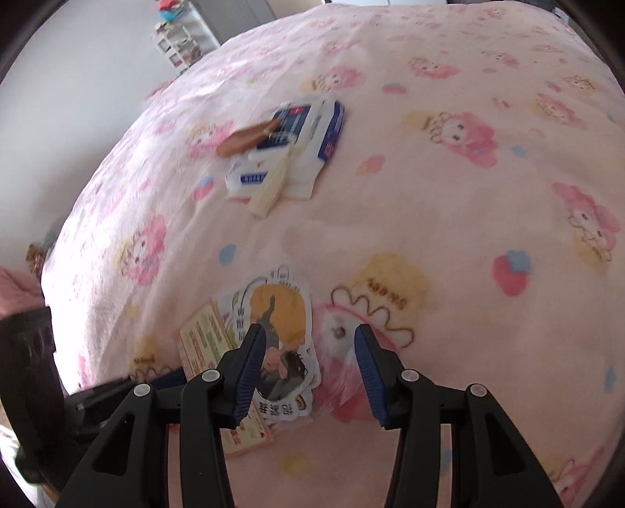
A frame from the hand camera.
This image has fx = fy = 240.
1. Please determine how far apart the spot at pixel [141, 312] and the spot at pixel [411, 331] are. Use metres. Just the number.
0.222
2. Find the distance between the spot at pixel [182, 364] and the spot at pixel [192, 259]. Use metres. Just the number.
0.089
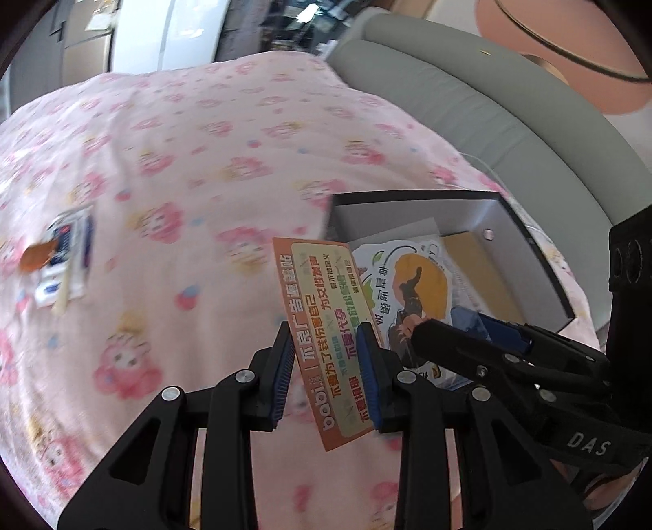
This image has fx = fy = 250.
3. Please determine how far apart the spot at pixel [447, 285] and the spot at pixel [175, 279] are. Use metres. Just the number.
0.288
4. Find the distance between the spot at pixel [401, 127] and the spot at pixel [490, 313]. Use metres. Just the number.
0.574
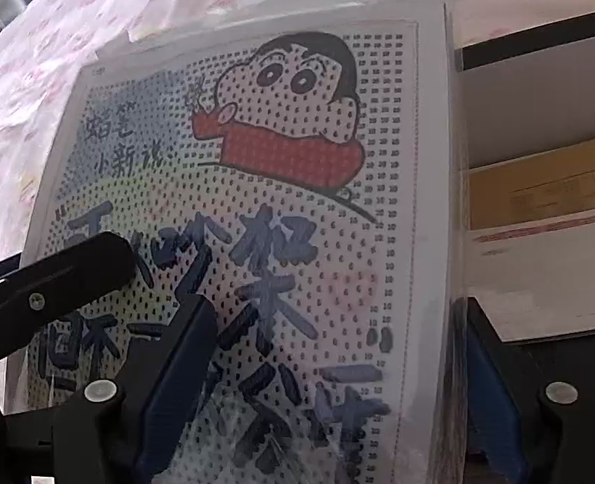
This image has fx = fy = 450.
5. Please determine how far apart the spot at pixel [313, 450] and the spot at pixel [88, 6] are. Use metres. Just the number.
1.183
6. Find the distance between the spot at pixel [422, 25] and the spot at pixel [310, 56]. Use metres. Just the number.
0.038
